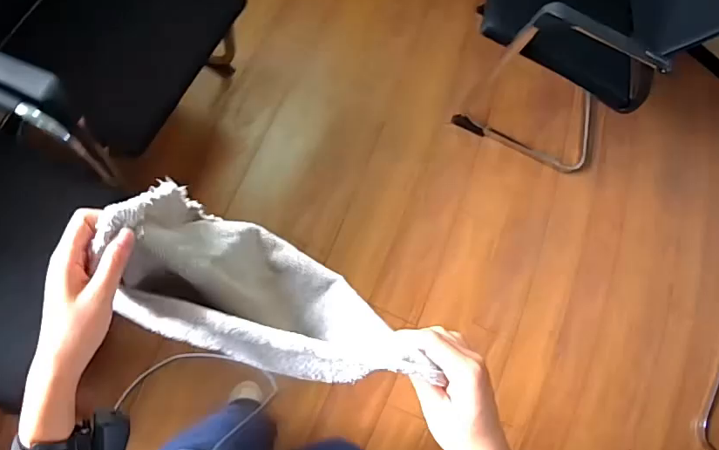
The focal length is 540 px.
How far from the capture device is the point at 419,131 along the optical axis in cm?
155.3

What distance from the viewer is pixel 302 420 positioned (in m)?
1.288

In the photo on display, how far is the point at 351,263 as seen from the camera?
1.430m

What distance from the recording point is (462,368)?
0.370 m

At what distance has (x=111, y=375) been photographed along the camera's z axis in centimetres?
128.0

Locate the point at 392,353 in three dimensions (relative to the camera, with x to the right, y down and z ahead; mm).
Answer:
(25, 90, 376)

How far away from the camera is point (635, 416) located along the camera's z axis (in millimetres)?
1494

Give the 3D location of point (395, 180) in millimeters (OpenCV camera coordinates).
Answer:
(104, -126, 1528)

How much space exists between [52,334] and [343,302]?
245 millimetres

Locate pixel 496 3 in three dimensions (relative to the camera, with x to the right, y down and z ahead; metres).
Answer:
(0.390, -0.587, 1.333)

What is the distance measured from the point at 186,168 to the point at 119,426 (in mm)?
1095

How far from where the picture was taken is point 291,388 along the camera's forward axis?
51.16 inches

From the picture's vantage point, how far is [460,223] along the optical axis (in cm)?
155.1

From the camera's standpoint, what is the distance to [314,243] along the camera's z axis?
4.661 ft
